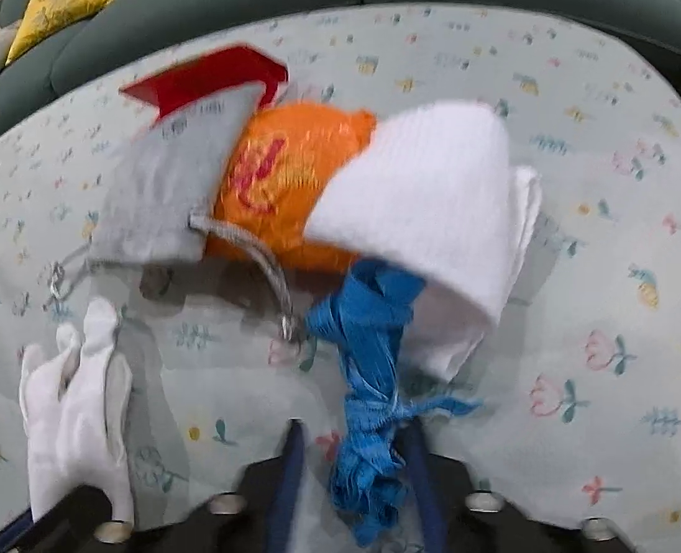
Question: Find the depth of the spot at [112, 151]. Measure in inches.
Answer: 9.1 in

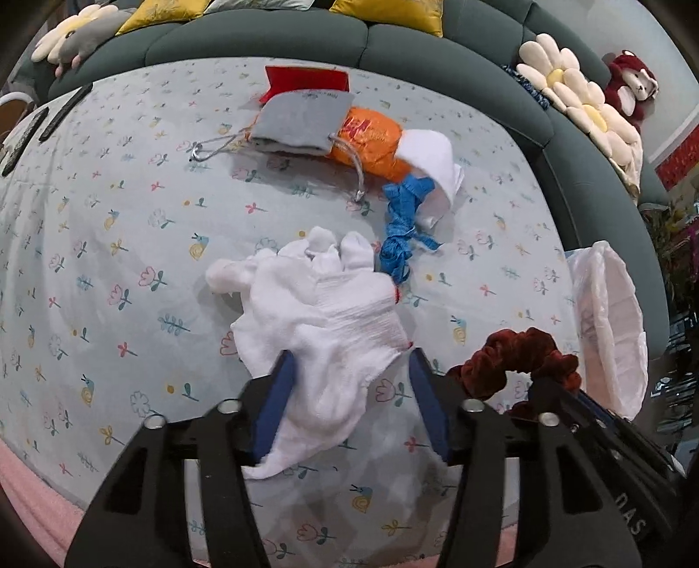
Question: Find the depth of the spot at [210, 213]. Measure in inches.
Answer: 6.9 in

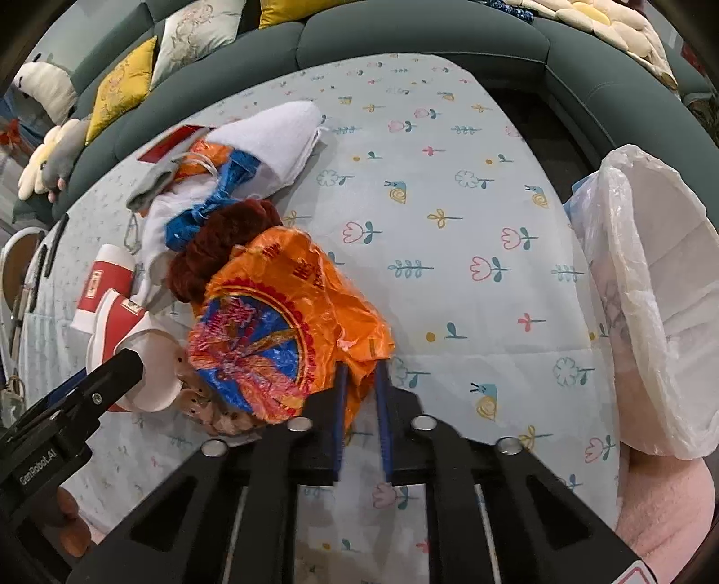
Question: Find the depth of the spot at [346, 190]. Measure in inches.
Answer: 7.1 in

